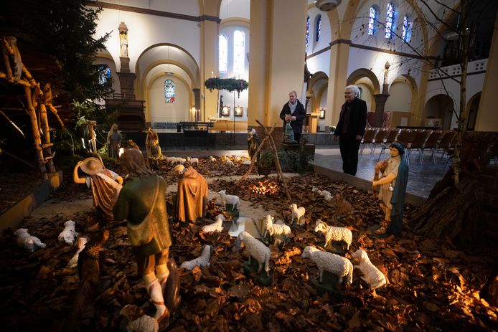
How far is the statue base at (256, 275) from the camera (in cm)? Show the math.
Edge pixels: (244, 261), (270, 284)
Real span: about 32.7 cm
Span in pixels = sqrt((270 - 244)^2 + (284 - 261)^2) = 35 px
Focal length: about 240 px
Distance = focal length * real span / span in pixels = 240 * 32.7 / 35 = 224.2 cm
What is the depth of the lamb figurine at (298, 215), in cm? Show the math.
Edge pixels: (296, 204), (297, 224)
Real span: about 29.5 cm
Span in pixels = sqrt((297 - 296)^2 + (224 - 204)^2) = 20 px
Distance = focal length * real span / span in pixels = 240 * 29.5 / 20 = 354.0 cm
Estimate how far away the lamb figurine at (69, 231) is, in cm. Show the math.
Edge pixels: (74, 221), (64, 242)
Real span: about 27.1 cm
Span in pixels = sqrt((74 - 64)^2 + (242 - 221)^2) = 23 px
Distance = focal length * real span / span in pixels = 240 * 27.1 / 23 = 282.8 cm
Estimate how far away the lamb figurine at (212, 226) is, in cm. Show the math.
Edge pixels: (203, 232), (224, 216)
Real span: about 34.0 cm
Span in pixels = sqrt((224 - 203)^2 + (232 - 216)^2) = 26 px
Distance = focal length * real span / span in pixels = 240 * 34.0 / 26 = 313.8 cm
